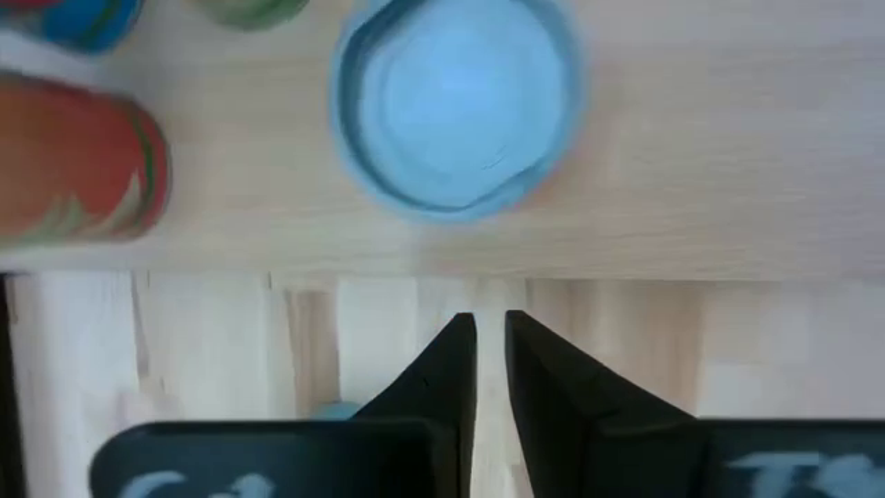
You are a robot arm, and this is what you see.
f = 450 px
fingers to the red can near 76,159 forward along the gripper's pointing direction	6.1 cm
the red can near 76,159 vertical displacement from fingertip boresight, wrist camera	up: 3.3 cm
the red can near 76,159 lateral side relative to the gripper	left
